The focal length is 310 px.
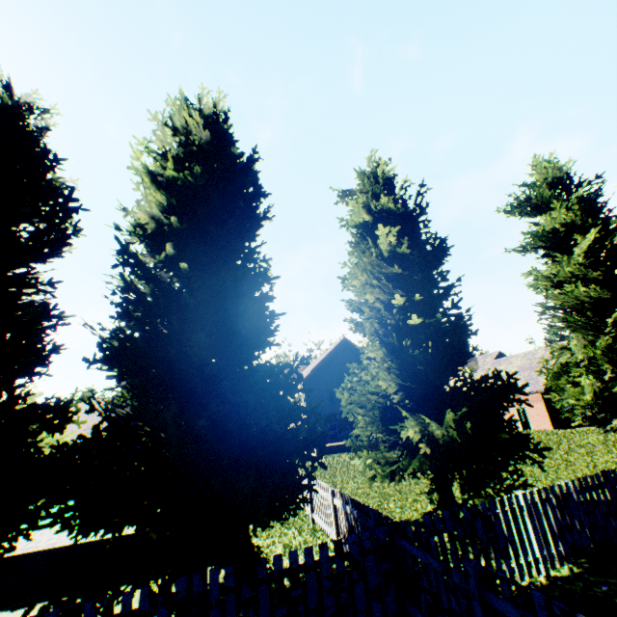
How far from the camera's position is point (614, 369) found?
35.6ft

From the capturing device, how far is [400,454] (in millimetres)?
9703

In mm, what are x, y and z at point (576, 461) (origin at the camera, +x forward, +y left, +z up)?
(13562, -11804, -6718)

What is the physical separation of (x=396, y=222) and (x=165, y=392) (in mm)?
8475

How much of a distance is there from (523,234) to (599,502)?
12.0 metres

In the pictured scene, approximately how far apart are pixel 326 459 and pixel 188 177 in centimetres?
2358

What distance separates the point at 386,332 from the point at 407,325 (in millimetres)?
669

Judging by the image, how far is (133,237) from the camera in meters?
7.81

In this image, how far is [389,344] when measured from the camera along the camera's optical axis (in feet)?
30.7

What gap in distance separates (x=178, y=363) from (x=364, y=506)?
4499 mm

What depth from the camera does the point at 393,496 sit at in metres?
11.5

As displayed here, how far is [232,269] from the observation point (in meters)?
5.68

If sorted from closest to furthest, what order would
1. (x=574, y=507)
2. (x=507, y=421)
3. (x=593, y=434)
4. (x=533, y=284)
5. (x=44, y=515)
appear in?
(x=574, y=507) < (x=44, y=515) < (x=507, y=421) < (x=533, y=284) < (x=593, y=434)

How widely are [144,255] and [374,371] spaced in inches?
283

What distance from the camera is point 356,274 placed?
10078mm

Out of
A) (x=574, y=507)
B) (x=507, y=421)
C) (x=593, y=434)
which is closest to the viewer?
(x=574, y=507)

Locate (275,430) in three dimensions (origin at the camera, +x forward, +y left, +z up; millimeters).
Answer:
(6059, 653, -2395)

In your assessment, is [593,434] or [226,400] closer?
[226,400]

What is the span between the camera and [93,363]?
579 centimetres

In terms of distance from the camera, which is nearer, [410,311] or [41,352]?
[41,352]

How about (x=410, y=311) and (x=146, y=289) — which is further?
(x=410, y=311)

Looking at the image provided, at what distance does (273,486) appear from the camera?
5.70m

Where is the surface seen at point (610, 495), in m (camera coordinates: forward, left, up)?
(6.43, -6.30, -3.89)
